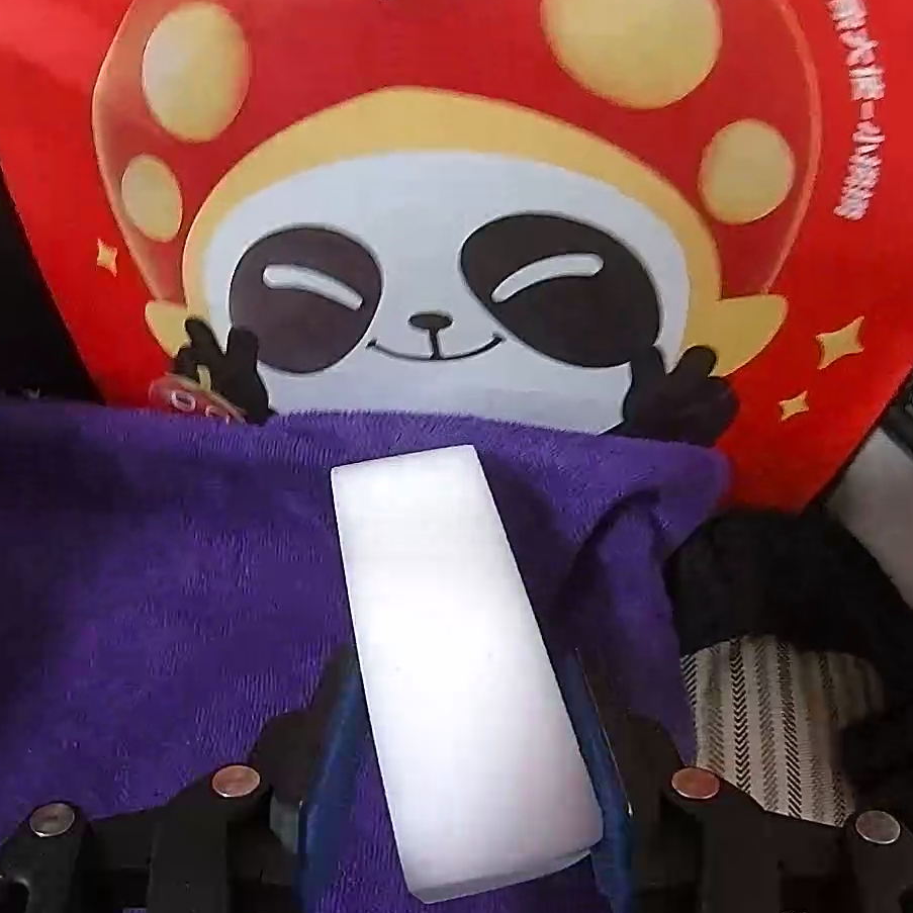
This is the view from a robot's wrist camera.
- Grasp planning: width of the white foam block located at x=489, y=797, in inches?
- The white foam block located at x=489, y=797 has a width of 1.1 inches.
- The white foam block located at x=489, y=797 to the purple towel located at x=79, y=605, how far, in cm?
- The segment joining the white foam block located at x=489, y=797 and the purple towel located at x=79, y=605 has a length of 13.9 centimeters.
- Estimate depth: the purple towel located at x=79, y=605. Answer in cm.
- Seen from the camera, the purple towel located at x=79, y=605 lies at a depth of 15.5 centimeters.
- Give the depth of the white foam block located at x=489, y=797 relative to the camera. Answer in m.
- From the viewpoint of this photo, the white foam block located at x=489, y=797 is 0.079 meters away.
